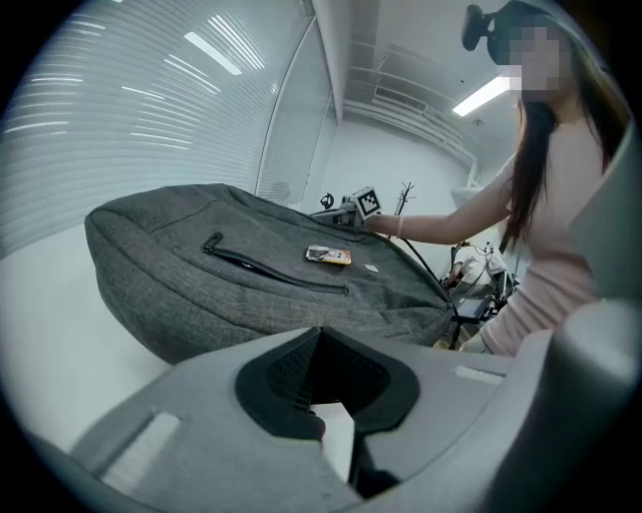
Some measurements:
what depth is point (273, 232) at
Looks like 0.240 m.
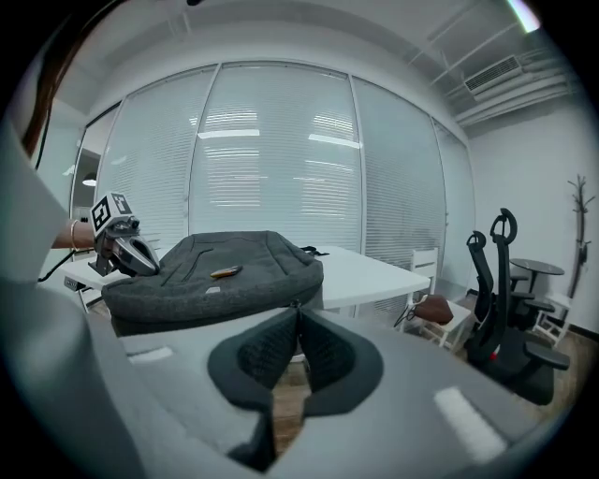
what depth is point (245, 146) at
Looks like 0.722 m.
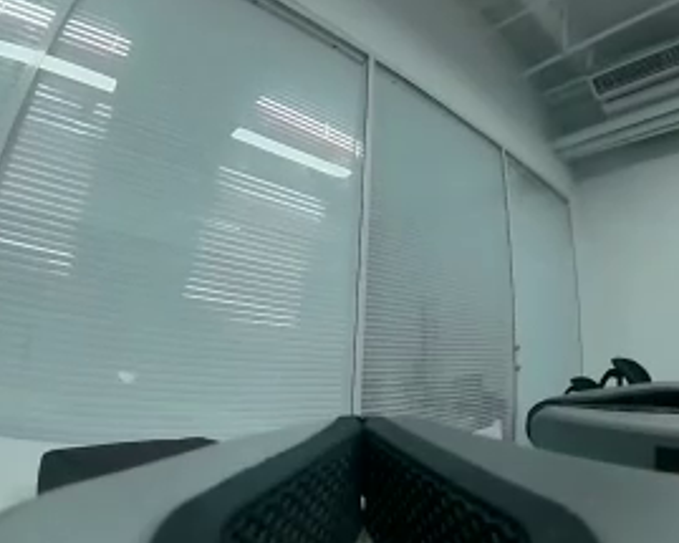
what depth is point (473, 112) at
Looks like 1.971 m.
